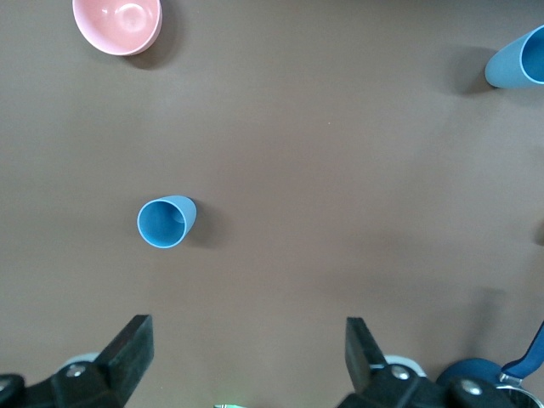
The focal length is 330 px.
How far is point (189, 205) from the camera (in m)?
0.578
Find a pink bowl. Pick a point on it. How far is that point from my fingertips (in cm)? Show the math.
Where the fingertips would meet: at (252, 325), depth ≈ 16.4 cm
Pink bowl: at (118, 24), depth ≈ 54.5 cm
Ahead = object depth - fingertip depth = 54.5 - 16.4 = 38.1 cm
Right of the fingertips ≈ -24.9 cm
Down from the fingertips ≈ -36.3 cm
Straight-line distance = √(ahead² + right² + down²) = √(38.1² + (-24.9)² + (-36.3)²) = 58.2 cm
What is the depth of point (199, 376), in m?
0.688
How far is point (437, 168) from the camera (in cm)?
58.5
